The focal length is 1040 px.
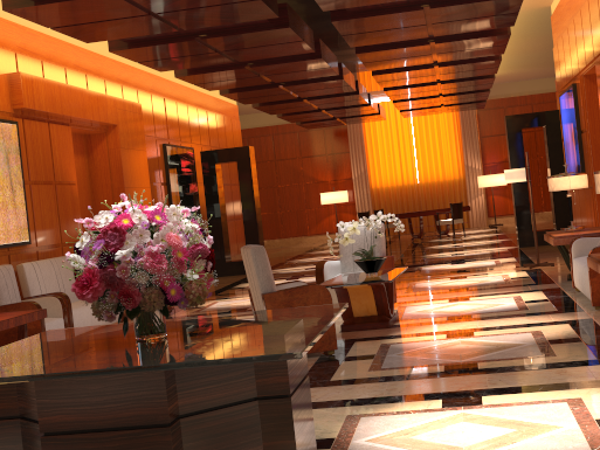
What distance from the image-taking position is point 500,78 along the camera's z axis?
2931 centimetres

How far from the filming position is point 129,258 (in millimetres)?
4318

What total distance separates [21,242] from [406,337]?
199 inches

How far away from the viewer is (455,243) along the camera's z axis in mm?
23298

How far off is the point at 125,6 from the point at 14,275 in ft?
10.1

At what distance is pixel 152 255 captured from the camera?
4.35 m

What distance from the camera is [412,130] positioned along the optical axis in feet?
102

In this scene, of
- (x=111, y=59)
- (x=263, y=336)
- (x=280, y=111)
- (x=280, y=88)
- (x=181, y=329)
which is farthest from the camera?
(x=280, y=111)

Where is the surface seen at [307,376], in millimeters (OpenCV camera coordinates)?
(32, 689, 4708)

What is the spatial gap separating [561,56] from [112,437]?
13878 mm

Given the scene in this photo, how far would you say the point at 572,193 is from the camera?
1704 centimetres

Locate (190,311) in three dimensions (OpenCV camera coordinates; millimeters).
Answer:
(-1459, 1147, 13758)

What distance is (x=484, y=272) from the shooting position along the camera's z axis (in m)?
14.8

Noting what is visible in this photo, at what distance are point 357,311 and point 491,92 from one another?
2199cm

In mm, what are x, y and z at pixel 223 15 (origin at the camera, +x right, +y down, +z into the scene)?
(-784, -2161, 10669)

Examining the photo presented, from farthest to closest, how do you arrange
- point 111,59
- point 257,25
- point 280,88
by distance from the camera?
1. point 280,88
2. point 111,59
3. point 257,25

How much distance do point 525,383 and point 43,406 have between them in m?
3.47

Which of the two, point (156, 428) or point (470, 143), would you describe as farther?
point (470, 143)

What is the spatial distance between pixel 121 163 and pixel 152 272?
11458mm

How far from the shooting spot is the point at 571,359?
23.5 feet

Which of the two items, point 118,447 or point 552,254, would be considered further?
point 552,254

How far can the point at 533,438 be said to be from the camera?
5.09 metres

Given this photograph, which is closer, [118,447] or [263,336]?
[118,447]
